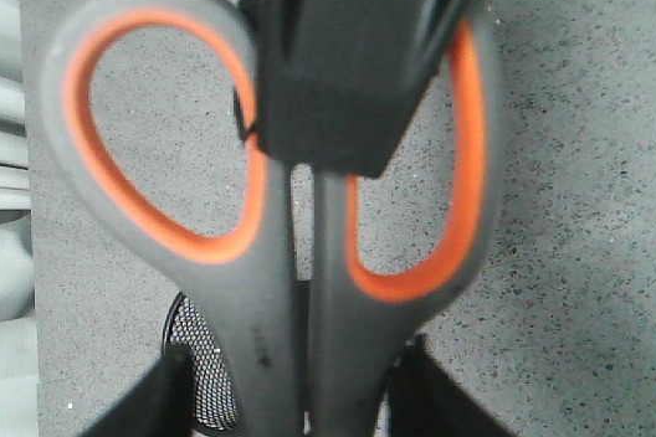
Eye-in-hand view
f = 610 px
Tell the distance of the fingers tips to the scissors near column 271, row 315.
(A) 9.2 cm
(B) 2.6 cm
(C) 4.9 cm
B

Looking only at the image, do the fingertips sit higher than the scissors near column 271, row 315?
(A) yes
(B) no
B

